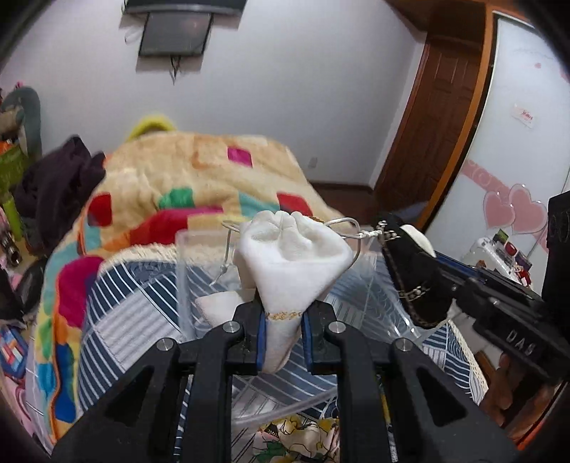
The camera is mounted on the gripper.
depth from camera for the colourful fleece blanket at (185, 177)
A: 246 millimeters
B: 533 millimeters
C: 2516 millimeters
D: 1158 millimeters
B
Distance of the blue patterned bedspread at (118, 320) relative to the colourful fleece blanket at (185, 177)?
A: 453 millimeters
B: 236 millimeters
A
In this picture, how far from the camera is the blue patterned bedspread at (118, 320)?
A: 273 millimeters
B: 90 millimeters
C: 157 millimeters
C
If I'm looking through this camera, how far away is the spot at (378, 291)?
A: 285 millimeters
B: 153 millimeters
A
The white drawstring pouch at (290, 259) or the spot at (425, 116): which one is nearer the camera?
A: the white drawstring pouch at (290, 259)
B: the spot at (425, 116)
A
Compute the depth of the spot at (460, 184) in camera coordinates.
A: 475 millimeters
B: 676 millimeters
C: 962 millimeters
C
Which one's nearer, the spot at (353, 214) or the spot at (258, 238)?
A: the spot at (353, 214)
B: the spot at (258, 238)
B
